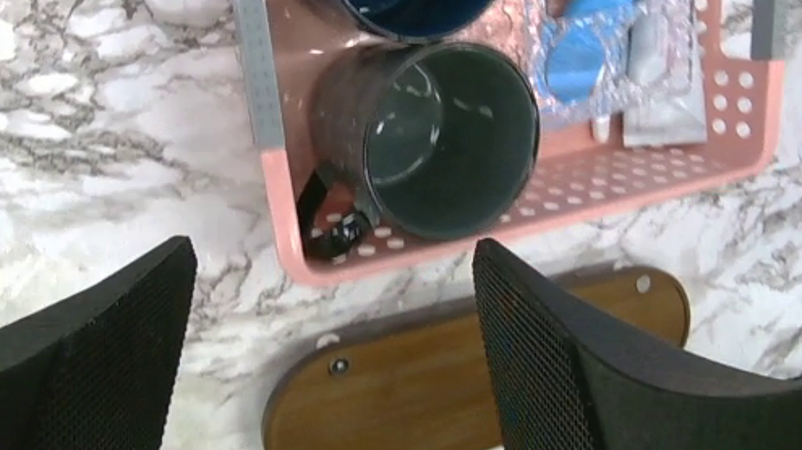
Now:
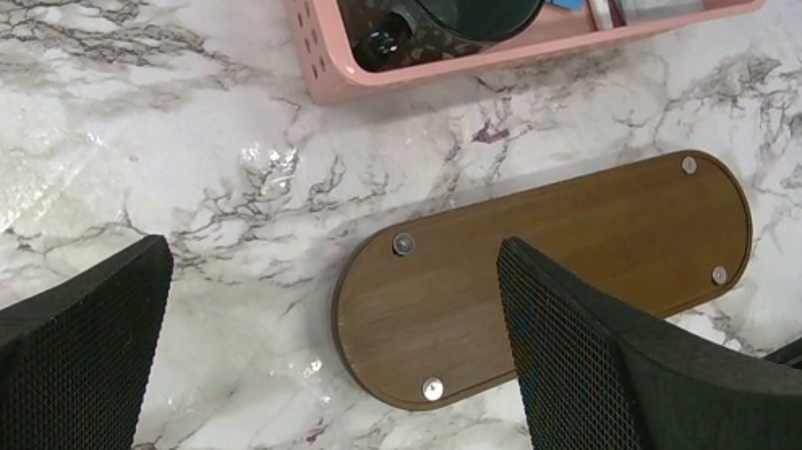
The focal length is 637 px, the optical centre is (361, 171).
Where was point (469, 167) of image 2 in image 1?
[423, 271]
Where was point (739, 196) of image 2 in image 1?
[683, 307]
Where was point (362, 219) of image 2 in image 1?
[307, 320]
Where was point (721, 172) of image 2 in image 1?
[673, 288]
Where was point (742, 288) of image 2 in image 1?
hidden
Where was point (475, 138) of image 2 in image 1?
hidden
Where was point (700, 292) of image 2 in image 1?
hidden
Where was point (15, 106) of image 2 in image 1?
out of view
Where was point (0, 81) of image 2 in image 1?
out of view
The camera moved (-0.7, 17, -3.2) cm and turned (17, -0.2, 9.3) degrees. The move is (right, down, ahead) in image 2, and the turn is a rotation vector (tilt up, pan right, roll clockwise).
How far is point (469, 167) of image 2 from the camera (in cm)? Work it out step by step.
Same point in image 1: (423, 271)
Lens distortion: small
Corrected for the turn = (423, 271) rotated by (-17, 0.2, -9.3) degrees = (464, 466)
Parallax in y = 466 - 167 = 299 px
Pixels from centre = 466 - 171 = 295 px
Depth = (focal length * move down - pixels from centre * move ahead) / parallax = (637 * 17 - 295 * (-3.2)) / 299 = (10829 - (-944)) / 299 = 11773 / 299 = 39.4 cm
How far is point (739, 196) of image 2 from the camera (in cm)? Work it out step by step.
Same point in image 1: (683, 307)
Lens distortion: small
Corrected for the turn = (683, 307) rotated by (-17, 0.2, -9.3) degrees = (755, 461)
Parallax in y = 461 - 196 = 265 px
Pixels from centre = 461 - 171 = 290 px
Depth = (focal length * move down - pixels from centre * move ahead) / parallax = (637 * 17 - 290 * (-3.2)) / 265 = (10829 - (-928)) / 265 = 11757 / 265 = 44.4 cm
